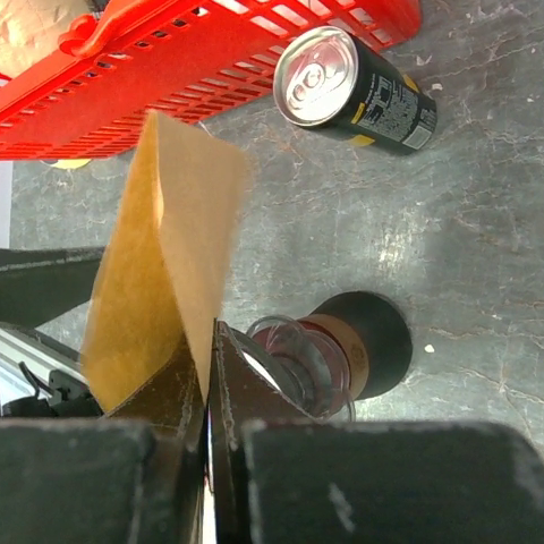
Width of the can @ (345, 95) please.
5.1 centimeters.

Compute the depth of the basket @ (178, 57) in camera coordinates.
32.0 centimeters.

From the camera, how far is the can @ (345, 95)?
26.6 centimeters.

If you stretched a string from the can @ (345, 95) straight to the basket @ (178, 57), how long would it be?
11.8 centimeters.

